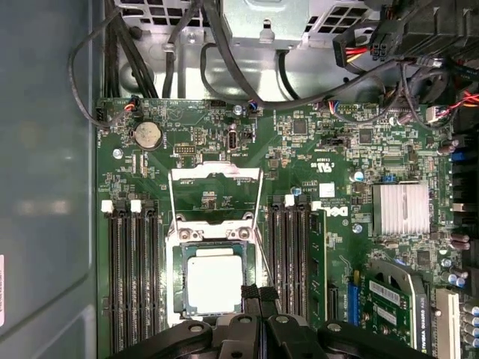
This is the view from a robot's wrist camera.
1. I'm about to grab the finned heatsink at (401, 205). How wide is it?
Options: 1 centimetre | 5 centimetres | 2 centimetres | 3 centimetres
5 centimetres
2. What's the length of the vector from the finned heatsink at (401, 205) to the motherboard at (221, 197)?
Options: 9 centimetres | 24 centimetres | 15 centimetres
15 centimetres
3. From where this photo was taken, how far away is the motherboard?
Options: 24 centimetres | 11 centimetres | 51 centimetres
24 centimetres
